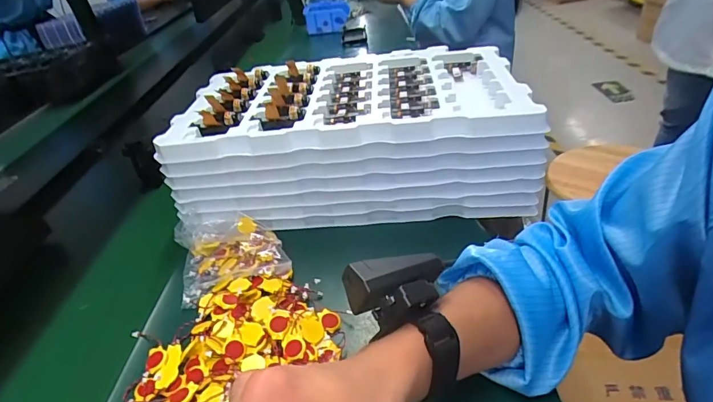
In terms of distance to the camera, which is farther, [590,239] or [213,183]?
[213,183]

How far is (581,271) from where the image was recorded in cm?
32.7

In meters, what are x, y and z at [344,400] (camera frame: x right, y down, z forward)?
(-0.006, 0.098, 0.209)

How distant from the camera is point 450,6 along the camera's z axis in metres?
0.983

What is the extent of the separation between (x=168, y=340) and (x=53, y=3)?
1938mm

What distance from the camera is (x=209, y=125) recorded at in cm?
51.0

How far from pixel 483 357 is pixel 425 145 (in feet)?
0.737

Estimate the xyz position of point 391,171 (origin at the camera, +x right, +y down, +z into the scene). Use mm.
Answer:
(38, -33, 468)

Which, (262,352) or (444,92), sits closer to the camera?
(262,352)

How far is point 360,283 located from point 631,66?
7.980 feet

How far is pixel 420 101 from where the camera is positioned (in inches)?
20.04

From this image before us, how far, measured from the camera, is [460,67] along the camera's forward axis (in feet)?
1.933

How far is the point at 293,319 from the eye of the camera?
38.4 cm

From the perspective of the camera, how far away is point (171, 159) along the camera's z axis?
1.576 feet

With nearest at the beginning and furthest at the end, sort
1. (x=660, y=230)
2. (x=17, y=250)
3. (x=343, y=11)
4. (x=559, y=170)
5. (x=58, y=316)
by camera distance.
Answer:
1. (x=660, y=230)
2. (x=58, y=316)
3. (x=17, y=250)
4. (x=559, y=170)
5. (x=343, y=11)

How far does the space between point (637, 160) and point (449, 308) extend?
0.205 metres

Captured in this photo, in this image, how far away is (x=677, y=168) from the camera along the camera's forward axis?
0.941 feet

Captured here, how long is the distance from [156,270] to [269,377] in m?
0.327

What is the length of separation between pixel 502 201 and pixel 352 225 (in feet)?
0.576

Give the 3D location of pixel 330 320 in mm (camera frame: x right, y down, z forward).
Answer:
(-24, 110, 393)

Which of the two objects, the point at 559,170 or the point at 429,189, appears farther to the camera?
the point at 559,170

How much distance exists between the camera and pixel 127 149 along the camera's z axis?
65.1cm

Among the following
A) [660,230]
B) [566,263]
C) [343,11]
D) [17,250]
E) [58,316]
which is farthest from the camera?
[343,11]
